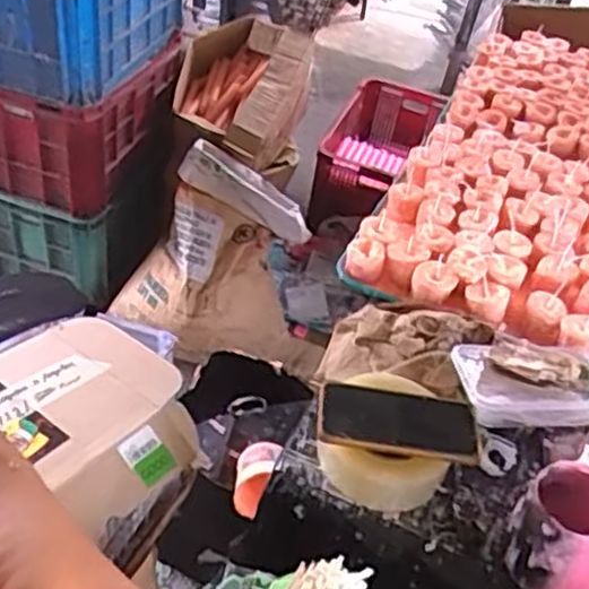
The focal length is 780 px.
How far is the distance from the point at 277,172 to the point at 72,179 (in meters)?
0.489

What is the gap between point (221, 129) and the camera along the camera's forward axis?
165.8 cm

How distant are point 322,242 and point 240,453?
888 millimetres

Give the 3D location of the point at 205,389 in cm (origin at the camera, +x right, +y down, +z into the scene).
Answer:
(-14.9, 15.6, 130.4)

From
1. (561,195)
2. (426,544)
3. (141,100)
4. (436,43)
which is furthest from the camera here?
(436,43)

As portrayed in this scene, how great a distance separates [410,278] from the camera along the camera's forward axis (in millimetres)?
968

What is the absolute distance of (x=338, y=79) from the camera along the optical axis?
248.9cm

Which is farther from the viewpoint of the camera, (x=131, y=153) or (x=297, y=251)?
(x=297, y=251)

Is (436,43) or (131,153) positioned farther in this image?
(436,43)

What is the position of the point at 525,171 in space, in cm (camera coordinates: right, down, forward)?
(33.4, -18.0, 113.1)

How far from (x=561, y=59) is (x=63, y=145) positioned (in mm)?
940

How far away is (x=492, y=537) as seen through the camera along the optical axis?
0.777 metres

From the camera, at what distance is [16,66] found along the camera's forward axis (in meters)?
1.381

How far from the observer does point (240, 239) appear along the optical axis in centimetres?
161.8

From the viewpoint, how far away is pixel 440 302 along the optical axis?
944 millimetres

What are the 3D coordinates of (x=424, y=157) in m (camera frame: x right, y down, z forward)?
(0.190, -0.201, 1.133)

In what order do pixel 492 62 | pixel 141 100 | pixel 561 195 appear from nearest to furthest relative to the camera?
pixel 561 195 → pixel 492 62 → pixel 141 100

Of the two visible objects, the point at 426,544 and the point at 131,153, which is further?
the point at 131,153

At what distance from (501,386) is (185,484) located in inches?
18.73

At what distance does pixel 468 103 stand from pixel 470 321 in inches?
19.68

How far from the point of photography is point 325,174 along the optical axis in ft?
6.224

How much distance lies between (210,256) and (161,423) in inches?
28.94

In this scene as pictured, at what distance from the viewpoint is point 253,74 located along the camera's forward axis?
1.749 metres
